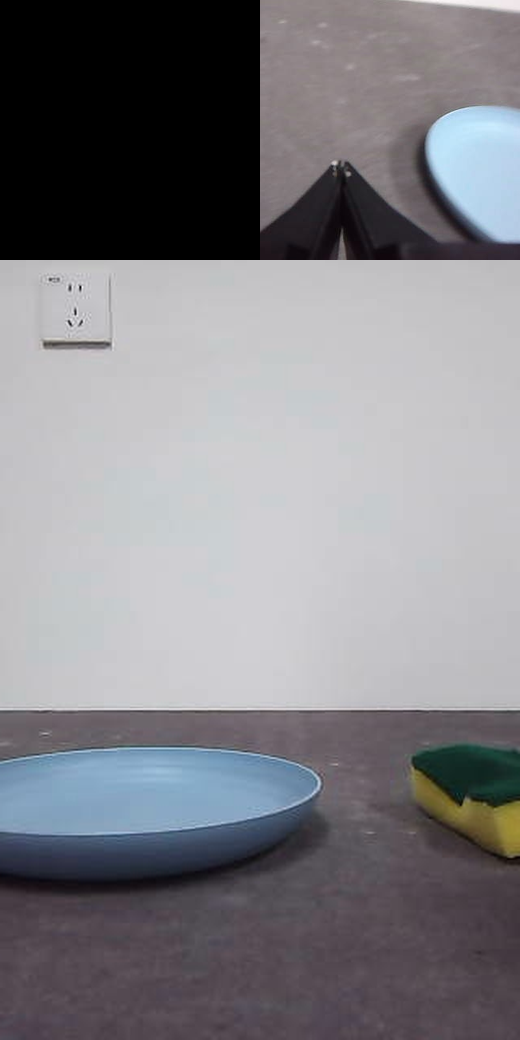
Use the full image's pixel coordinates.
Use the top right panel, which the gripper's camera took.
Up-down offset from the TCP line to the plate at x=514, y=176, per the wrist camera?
107 mm down
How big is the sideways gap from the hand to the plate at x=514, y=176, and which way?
157 mm right
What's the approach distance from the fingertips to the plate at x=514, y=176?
about 169 mm
